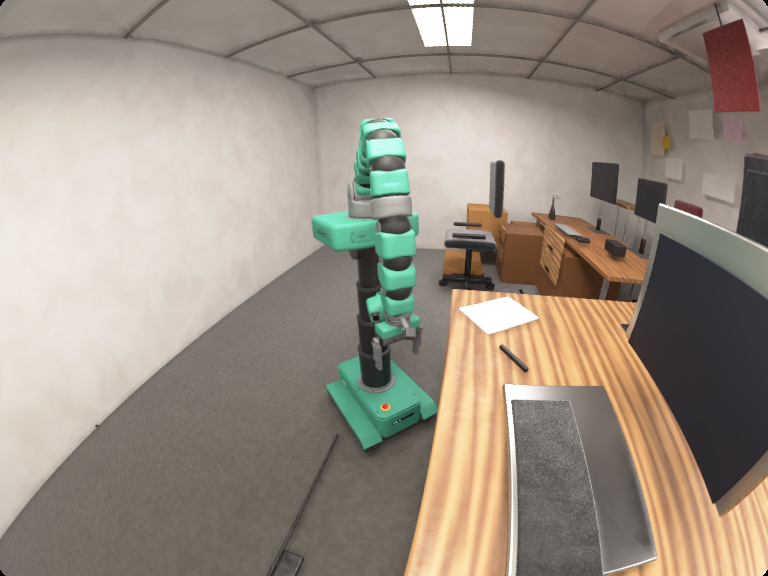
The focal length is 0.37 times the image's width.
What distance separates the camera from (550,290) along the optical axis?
8.006ft

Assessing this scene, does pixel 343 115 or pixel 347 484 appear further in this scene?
pixel 343 115

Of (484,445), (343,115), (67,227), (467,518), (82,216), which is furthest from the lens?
(343,115)

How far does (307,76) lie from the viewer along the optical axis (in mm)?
3165

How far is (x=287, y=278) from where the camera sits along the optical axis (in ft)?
11.517

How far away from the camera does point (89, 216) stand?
3.758 ft

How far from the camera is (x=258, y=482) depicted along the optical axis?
43.32 inches

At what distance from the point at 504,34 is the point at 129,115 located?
3.306 metres

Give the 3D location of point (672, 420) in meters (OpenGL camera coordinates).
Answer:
(0.812, -0.373, -0.448)

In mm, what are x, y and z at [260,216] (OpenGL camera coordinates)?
(-1454, 842, -3098)

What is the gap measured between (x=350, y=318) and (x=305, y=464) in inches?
58.19

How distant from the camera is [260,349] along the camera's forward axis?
2.145m

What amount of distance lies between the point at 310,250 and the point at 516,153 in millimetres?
3431

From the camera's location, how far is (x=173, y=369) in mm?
1844

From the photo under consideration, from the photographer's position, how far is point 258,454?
1.259 metres

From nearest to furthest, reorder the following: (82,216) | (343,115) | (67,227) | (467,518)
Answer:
(467,518) < (67,227) < (82,216) < (343,115)

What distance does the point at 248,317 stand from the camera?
262.3 cm

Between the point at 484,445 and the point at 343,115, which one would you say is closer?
the point at 484,445

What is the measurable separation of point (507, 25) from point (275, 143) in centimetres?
294.7

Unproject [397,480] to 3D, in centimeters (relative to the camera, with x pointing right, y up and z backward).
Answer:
(6.4, -91.3, -115.0)

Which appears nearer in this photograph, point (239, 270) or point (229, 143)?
point (229, 143)

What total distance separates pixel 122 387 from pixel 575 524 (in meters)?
2.609

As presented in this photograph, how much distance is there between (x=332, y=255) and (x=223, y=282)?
1922 millimetres
